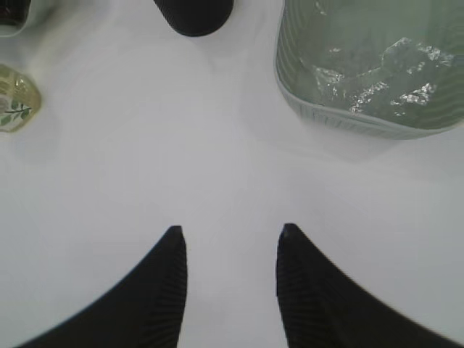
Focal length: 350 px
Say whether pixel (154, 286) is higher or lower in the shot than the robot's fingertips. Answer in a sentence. In the shot, pixel (154, 286) appears lower than the robot's fingertips.
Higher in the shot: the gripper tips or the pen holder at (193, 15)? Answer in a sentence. The pen holder at (193, 15) is higher in the shot.
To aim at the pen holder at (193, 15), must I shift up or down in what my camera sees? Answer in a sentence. In the gripper's camera frame, the direction toward the pen holder is up.
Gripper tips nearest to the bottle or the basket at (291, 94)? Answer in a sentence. When the bottle and the basket are compared by distance to the fingertips, the closer is the basket.
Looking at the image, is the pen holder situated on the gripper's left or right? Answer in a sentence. To line up with the pen holder, the gripper must shift left.
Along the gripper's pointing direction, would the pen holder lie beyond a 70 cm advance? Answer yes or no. no
